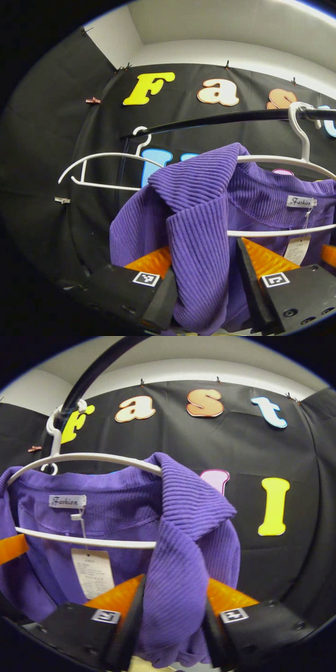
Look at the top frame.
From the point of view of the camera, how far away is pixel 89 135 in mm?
935

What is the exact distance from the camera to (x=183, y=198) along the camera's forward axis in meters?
0.096

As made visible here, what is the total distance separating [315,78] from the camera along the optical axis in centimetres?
73.2

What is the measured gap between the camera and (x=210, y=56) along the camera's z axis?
1112 mm

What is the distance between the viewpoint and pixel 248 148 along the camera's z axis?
62.4 cm

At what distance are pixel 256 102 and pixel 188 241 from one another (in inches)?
34.22

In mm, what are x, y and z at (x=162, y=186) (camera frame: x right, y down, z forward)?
(-4, 15, 107)

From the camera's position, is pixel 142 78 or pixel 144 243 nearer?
pixel 144 243

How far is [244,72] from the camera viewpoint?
2.331ft

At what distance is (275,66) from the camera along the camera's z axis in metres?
0.961

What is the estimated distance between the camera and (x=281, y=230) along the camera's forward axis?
0.125m

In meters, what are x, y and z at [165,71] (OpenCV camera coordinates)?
(-0.084, -0.781, 0.874)

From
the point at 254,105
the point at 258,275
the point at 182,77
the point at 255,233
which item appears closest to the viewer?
the point at 258,275

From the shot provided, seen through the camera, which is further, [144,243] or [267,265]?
[144,243]

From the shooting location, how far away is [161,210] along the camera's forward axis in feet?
0.401

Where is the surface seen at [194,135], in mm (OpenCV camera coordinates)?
(125, -185, 714)

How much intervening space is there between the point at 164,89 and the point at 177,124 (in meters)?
0.700

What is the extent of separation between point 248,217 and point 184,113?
2.404 feet

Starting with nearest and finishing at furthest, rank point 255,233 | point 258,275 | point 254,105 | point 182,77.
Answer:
1. point 258,275
2. point 255,233
3. point 254,105
4. point 182,77

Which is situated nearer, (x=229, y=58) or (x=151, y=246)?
(x=151, y=246)

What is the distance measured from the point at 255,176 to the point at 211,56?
1663 mm

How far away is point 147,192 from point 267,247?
0.517 feet

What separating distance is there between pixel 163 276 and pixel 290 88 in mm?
1147
